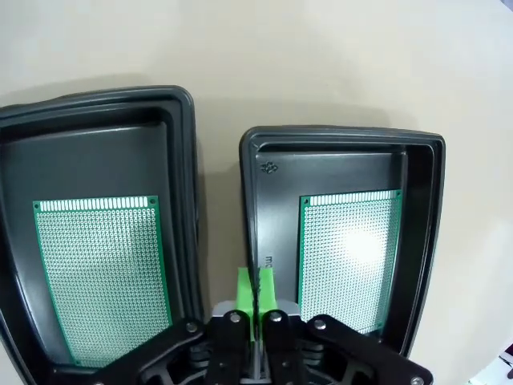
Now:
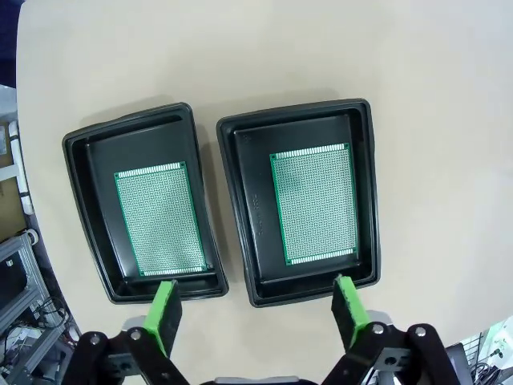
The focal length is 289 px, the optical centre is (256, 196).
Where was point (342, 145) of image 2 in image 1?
[394, 193]
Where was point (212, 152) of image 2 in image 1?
[207, 188]
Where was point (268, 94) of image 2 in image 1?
[308, 103]
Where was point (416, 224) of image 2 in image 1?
[441, 288]
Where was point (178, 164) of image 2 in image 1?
[144, 200]
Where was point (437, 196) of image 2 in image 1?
[463, 254]
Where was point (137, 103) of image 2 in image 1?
[89, 82]
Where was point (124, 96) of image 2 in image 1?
[70, 67]
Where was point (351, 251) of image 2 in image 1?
[375, 328]
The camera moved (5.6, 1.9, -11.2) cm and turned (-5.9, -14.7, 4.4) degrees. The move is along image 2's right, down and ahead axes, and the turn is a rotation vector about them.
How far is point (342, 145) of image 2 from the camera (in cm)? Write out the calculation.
Same point in image 1: (394, 193)
Lens distortion: too large to triangulate
Depth ≈ 26.9 cm
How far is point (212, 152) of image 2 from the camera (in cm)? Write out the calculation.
Same point in image 1: (207, 188)
Lens distortion: small
Corrected for the turn = (207, 188) rotated by (5.9, 14.7, -4.4) degrees = (280, 159)
Parallax in x = 280 - 212 = 68 px
Pixels from centre = 280 - 256 = 24 px
Depth = (focal length * move right - pixels from centre * move ahead) / parallax = (289 * 5.6 - 24 * (-11.2)) / 68 = (1618.4 - (-268.8)) / 68 = 1887.2 / 68 = 27.8 cm
